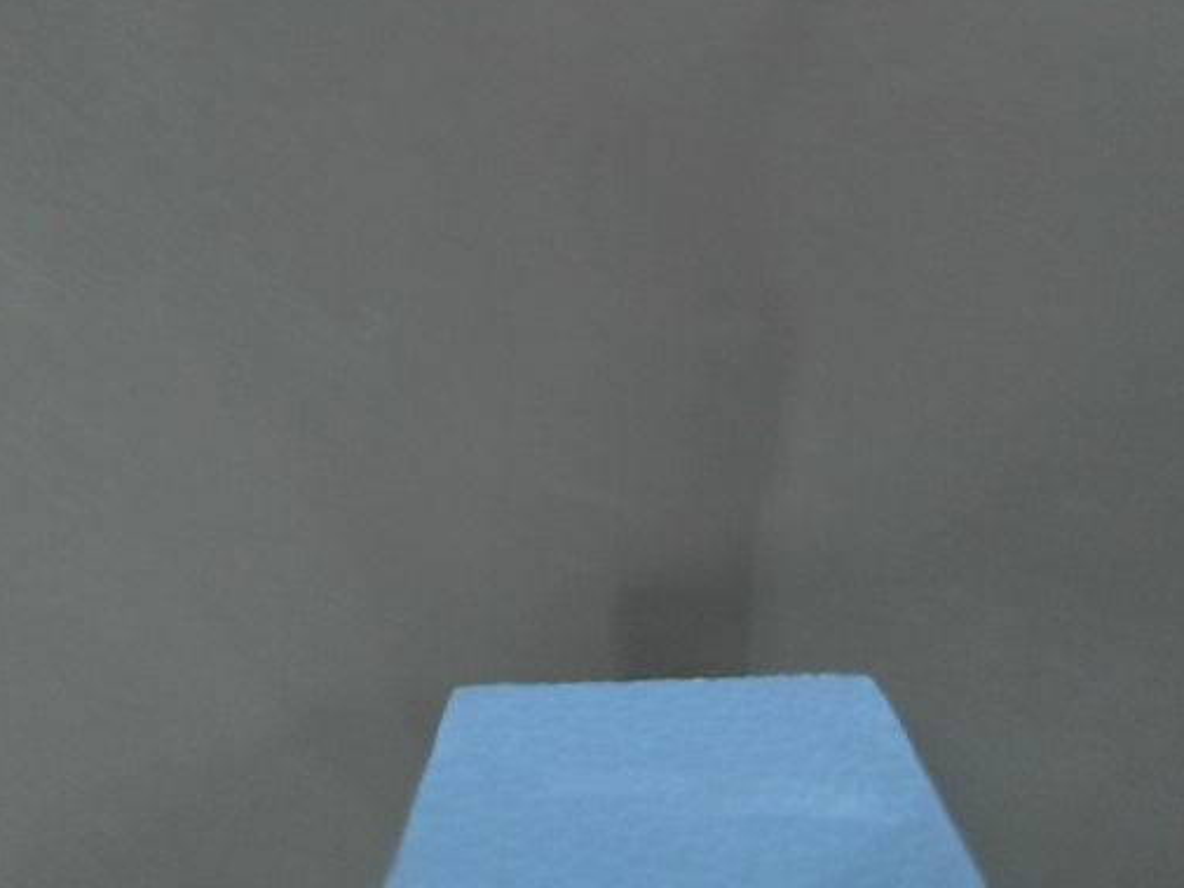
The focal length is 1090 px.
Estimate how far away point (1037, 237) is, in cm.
16.6
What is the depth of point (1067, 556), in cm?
17.5
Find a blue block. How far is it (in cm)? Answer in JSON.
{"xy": [723, 804], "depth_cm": 11.6}
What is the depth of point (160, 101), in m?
0.165
